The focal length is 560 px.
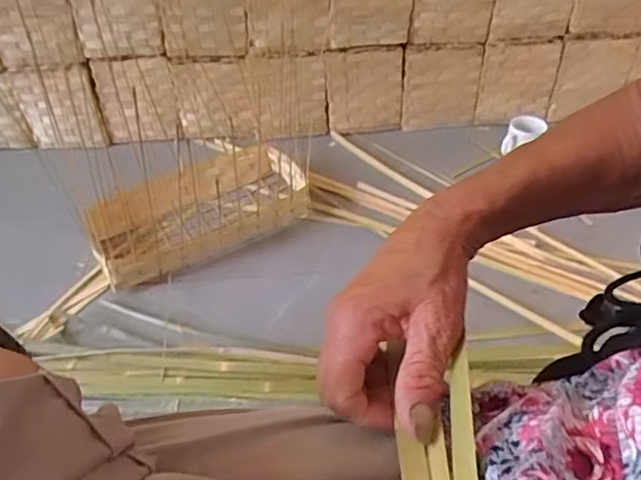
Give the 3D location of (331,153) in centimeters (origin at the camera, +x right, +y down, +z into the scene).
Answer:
(2.7, -21.6, 140.2)

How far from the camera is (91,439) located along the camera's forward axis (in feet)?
0.769

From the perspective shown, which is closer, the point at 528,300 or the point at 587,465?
the point at 587,465

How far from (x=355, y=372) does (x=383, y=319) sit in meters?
0.033

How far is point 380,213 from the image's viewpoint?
1199 mm

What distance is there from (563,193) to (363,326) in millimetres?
153

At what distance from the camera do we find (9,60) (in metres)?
1.399

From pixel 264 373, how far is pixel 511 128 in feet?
2.593

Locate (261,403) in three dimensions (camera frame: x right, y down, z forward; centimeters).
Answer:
(-8.9, 24.7, 84.5)

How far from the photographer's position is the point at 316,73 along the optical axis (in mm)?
1324

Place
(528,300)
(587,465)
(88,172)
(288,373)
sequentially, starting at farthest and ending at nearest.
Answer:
(88,172)
(528,300)
(288,373)
(587,465)

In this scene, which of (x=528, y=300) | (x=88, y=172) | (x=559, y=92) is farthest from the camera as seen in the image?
(x=88, y=172)

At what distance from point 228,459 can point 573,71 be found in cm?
129.3

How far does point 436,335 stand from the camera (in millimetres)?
299

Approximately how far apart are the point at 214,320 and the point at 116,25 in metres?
0.790

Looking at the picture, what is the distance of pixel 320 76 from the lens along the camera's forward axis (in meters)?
1.329

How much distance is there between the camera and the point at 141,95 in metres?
1.394

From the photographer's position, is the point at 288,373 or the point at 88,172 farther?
the point at 88,172

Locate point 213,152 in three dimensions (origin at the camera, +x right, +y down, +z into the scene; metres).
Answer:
(-0.292, -0.238, 1.529)

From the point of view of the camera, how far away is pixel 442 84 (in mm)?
1339

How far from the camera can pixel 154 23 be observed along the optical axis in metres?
1.334

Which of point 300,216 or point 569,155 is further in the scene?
point 300,216

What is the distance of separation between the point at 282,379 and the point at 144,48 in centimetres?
90.6
